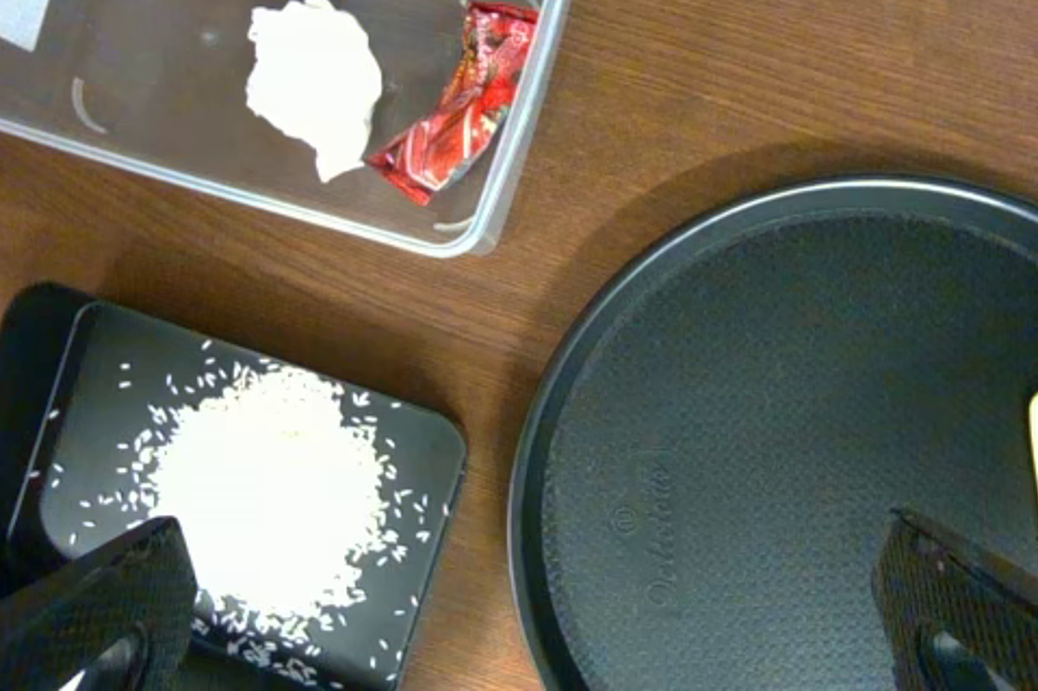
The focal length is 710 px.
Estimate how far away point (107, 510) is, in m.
0.412
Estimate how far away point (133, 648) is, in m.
0.082
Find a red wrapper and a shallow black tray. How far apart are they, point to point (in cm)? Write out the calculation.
Red wrapper: pixel (434, 150), depth ≈ 37.5 cm
Shallow black tray: pixel (800, 369), depth ≈ 37.2 cm
Gap in the image plane ≈ 22.6 cm
Depth gap = 37.5 - 37.2 = 0.3 cm
Straight-line distance = √(gap in the image plane² + depth gap²) = √(22.6² + 0.3²) = 22.6 cm
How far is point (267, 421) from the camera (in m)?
0.403
